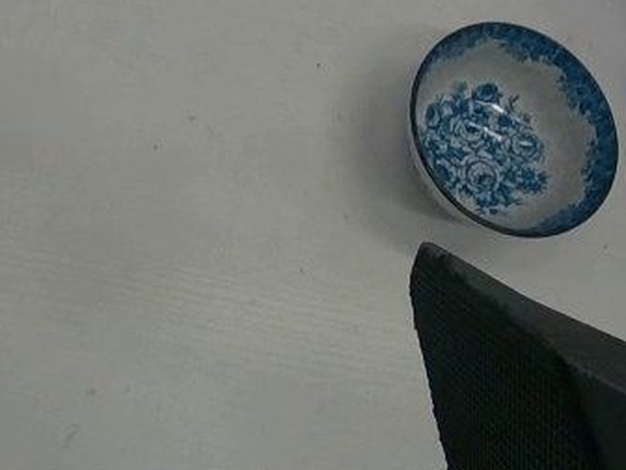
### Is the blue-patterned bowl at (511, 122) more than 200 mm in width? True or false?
False

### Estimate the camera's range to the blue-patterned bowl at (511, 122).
Estimated at 16.6 in.

